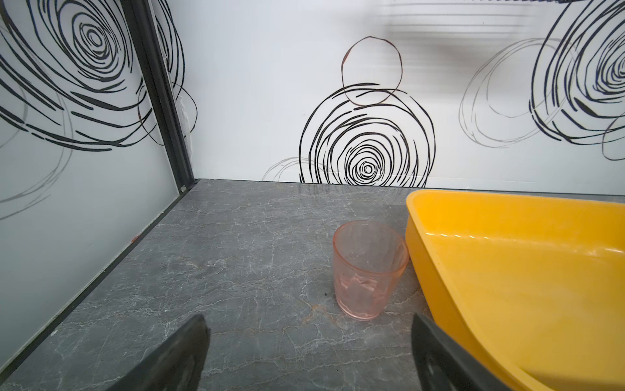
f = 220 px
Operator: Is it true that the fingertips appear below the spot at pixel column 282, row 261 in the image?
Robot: Yes.
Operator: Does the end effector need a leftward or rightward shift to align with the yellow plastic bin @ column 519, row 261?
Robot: Right, I think.
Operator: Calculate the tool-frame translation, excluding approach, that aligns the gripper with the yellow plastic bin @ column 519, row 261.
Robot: Move 0.290 m right and 0.117 m down.
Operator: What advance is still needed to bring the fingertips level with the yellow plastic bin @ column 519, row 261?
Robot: Estimated 0.165 m.
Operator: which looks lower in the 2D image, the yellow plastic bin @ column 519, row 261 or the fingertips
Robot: The fingertips are lower in the 2D image.
